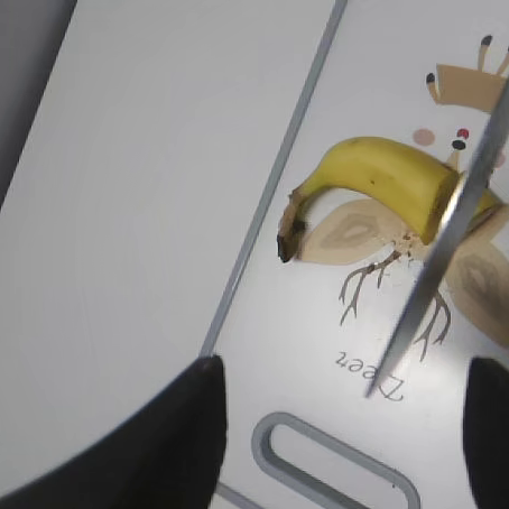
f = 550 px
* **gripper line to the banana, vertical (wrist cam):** 0.8 centimetres up
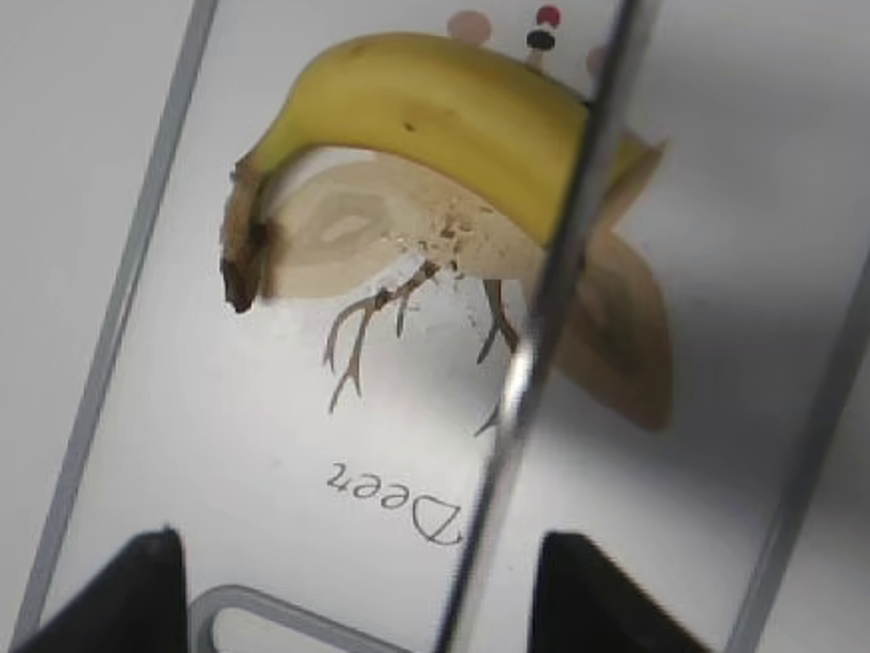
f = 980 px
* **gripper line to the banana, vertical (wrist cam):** 4.0 centimetres up
